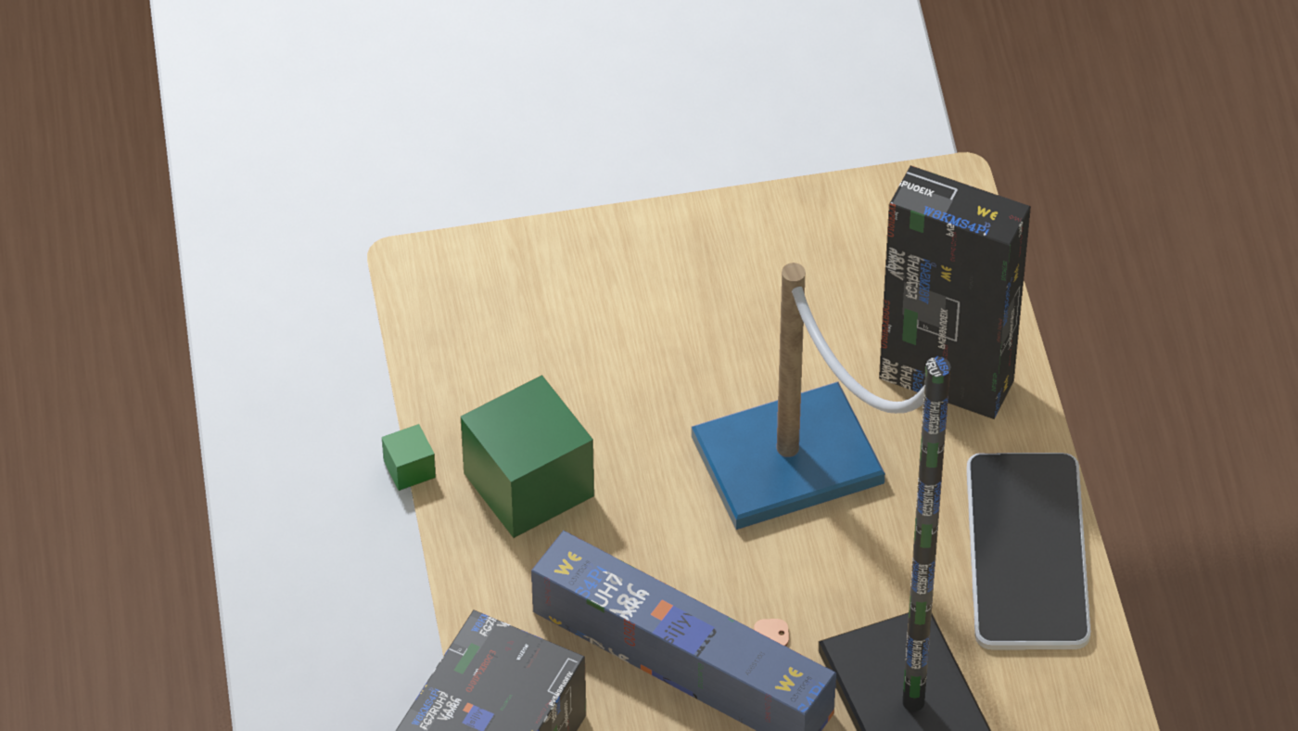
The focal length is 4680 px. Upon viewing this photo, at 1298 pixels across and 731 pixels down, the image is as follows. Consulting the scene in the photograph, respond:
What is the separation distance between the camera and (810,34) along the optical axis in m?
3.22

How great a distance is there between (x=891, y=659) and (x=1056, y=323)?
4.113 ft

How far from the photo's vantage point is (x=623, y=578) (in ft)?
9.47

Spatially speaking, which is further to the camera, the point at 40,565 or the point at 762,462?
the point at 40,565

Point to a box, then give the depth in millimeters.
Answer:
(680, 639), 2860 millimeters

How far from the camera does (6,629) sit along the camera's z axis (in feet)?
12.84

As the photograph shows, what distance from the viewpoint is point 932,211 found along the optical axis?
2.89 metres

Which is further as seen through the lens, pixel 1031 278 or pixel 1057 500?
pixel 1031 278

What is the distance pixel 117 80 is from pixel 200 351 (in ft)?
4.15

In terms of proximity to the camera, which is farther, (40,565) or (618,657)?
(40,565)

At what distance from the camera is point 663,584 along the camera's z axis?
2885 mm

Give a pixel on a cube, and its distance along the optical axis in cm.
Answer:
[528, 455], 292.8 cm

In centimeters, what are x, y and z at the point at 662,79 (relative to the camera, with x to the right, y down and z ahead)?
(0.9, -19.6, 320.0)

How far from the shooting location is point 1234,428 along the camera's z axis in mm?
4035

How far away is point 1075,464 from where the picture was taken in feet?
9.80

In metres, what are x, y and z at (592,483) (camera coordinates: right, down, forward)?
(-0.036, 0.075, 2.972)

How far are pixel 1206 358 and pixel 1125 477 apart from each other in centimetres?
15.0

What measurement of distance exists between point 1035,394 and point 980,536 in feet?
0.41

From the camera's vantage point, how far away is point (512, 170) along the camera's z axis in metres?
3.15
